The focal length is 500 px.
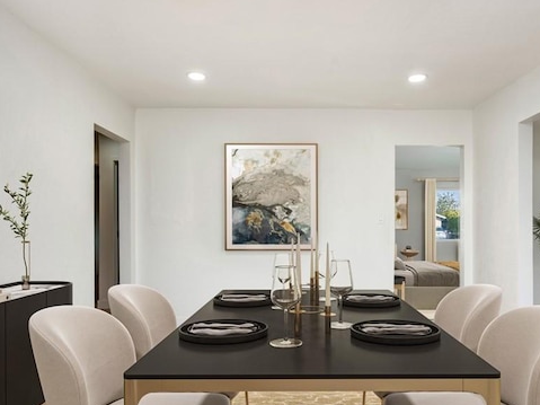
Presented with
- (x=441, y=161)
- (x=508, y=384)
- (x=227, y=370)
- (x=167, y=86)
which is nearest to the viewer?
(x=227, y=370)

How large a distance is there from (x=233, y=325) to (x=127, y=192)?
4.28 meters

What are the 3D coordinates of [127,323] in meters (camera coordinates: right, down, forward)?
(-0.63, 0.54, 2.26)

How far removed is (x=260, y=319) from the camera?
2051mm

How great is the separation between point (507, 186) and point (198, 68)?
306 cm

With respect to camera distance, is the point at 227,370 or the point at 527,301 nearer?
the point at 227,370

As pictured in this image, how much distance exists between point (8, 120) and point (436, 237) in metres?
9.14

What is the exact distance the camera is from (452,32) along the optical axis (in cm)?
342

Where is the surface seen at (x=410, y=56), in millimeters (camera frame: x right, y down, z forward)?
(1123, -1157, 3955)

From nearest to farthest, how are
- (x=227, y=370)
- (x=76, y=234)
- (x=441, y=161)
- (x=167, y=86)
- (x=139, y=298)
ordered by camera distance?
(x=227, y=370), (x=139, y=298), (x=76, y=234), (x=167, y=86), (x=441, y=161)

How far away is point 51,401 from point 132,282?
4286mm

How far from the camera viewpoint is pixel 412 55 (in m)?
3.93

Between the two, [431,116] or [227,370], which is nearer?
[227,370]

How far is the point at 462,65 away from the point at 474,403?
3.16m

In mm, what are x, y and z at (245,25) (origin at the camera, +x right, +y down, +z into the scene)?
(-160, -1171, 3371)

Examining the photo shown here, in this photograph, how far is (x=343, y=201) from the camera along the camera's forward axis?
578cm

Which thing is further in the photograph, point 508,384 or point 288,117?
point 288,117

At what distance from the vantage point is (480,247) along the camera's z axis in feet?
17.7

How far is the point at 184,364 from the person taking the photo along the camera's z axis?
139 cm

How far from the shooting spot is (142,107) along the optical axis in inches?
233

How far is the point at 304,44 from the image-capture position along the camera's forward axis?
371cm

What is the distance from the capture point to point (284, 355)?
1.47 m

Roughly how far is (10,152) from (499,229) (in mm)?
4260
